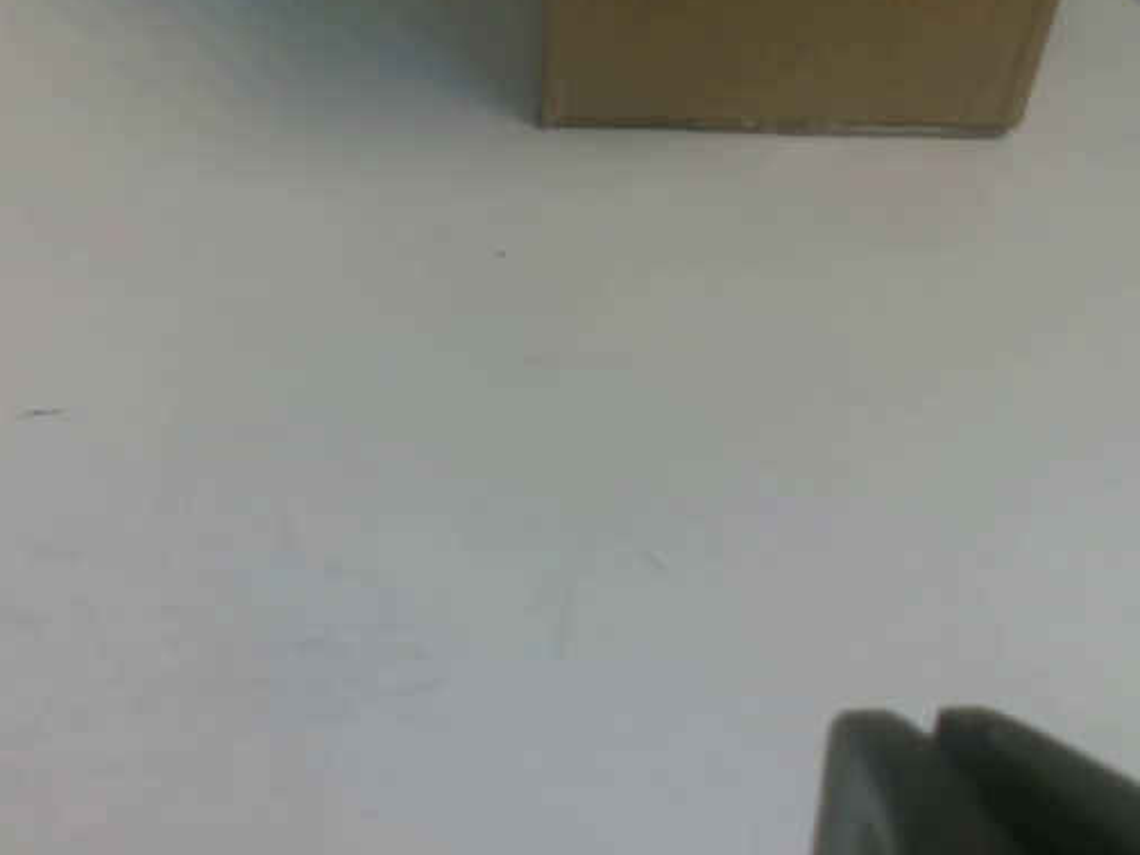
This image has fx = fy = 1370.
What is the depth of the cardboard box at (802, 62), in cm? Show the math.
True size: about 15.4 cm
Edges: (542, 62), (1039, 62)
Size in pixels = 1039 - 542 = 497 px
Depth = focal length * true size / size in pixels = 1370 * 15.4 / 497 = 42.5 cm
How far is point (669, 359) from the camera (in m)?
0.372
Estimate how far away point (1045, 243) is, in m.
0.402
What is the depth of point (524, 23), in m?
0.510
